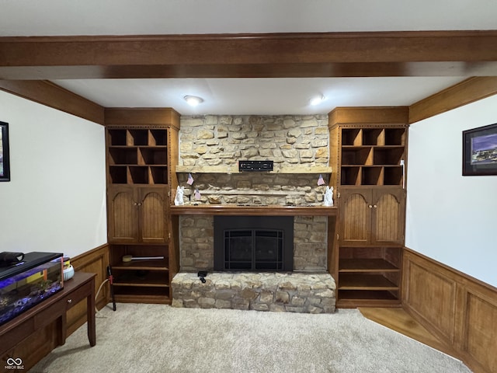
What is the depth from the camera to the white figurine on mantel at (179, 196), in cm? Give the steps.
Edges: (179, 185), (179, 205)
Physical size across the line of sight ≈ 28.4 cm
Size in pixels = 205 − 185 = 20 px
Focal length ≈ 210 px
Distance = focal length × physical size ÷ size in pixels = 210 × 28.4 ÷ 20 = 298.2 cm
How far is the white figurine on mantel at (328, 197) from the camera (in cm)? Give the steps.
Edges: (328, 185), (328, 206)
Physical size across the line of sight ≈ 28.2 cm
Size in pixels = 206 − 185 = 21 px
Distance = focal length × physical size ÷ size in pixels = 210 × 28.2 ÷ 21 = 282.0 cm
